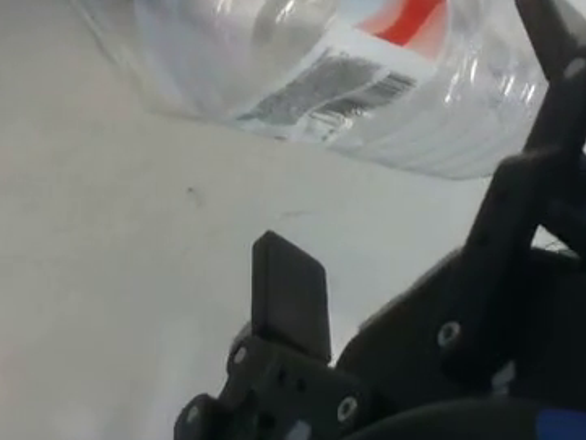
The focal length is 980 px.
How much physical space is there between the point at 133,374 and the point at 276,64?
14.04 inches

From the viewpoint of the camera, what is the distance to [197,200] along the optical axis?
16.05 inches

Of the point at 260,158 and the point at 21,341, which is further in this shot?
the point at 21,341

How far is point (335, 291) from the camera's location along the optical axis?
57.3 cm

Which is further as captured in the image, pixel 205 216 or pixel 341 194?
pixel 341 194

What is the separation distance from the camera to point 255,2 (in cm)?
22.6

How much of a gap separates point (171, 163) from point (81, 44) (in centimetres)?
8.6

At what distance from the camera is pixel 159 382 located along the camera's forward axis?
1.935 feet

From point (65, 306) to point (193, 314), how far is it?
0.292ft

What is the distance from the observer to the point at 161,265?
448 millimetres

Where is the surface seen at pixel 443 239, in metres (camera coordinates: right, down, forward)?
(0.088, 0.011, 0.572)

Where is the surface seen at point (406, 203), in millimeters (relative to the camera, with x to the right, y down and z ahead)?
(58, -8, 504)

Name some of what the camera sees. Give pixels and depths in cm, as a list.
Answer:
- bottle (302, 21): 22.8 cm

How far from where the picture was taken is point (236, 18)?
0.23 metres

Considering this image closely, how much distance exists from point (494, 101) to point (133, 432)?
435 millimetres

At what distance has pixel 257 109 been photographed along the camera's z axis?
24.8 centimetres

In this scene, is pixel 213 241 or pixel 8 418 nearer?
pixel 213 241

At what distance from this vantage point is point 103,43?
294 millimetres
